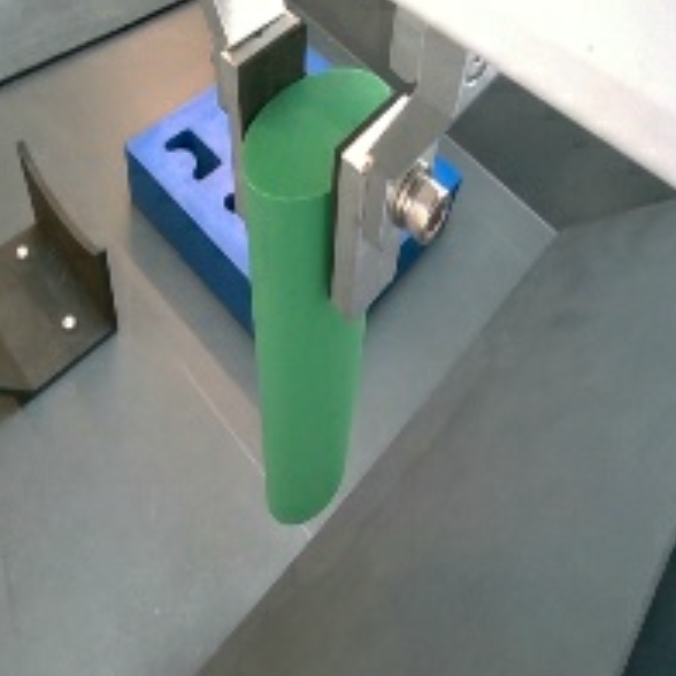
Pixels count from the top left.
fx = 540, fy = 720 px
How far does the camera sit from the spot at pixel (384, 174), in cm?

11.0 cm

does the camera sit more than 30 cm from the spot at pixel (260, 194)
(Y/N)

N

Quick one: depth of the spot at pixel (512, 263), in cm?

57.0 cm

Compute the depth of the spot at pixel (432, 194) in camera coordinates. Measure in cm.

10.9 cm

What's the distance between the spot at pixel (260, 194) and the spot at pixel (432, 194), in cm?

3.9 cm

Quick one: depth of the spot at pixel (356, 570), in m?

0.340 m

